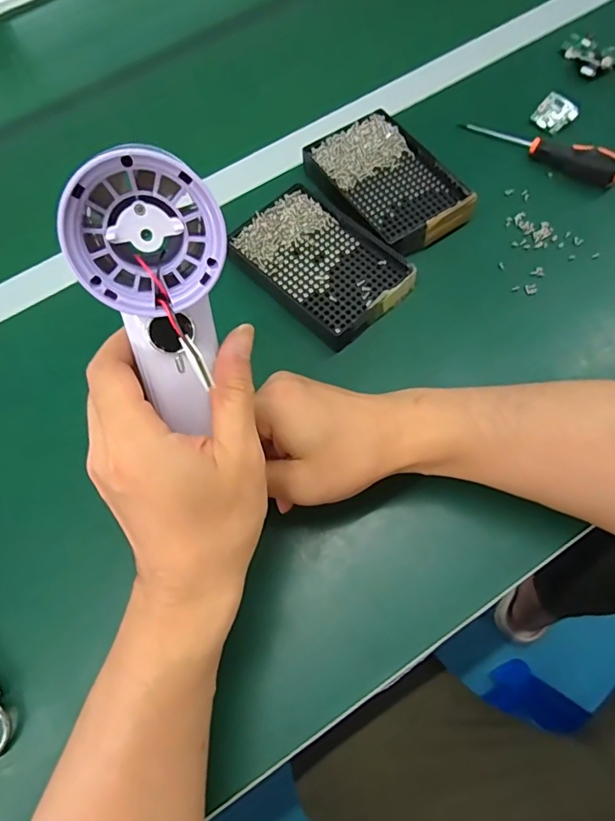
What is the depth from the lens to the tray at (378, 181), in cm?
42.8
